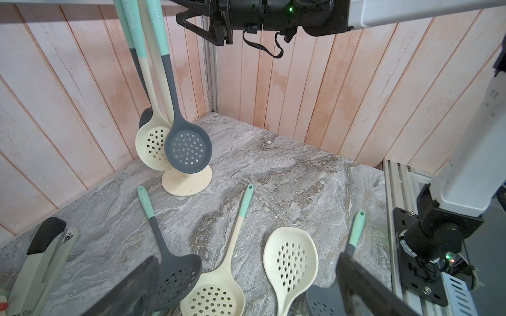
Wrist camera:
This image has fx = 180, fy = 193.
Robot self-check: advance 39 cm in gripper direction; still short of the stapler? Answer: Nope
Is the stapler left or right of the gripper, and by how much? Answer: Left by 36.0 cm
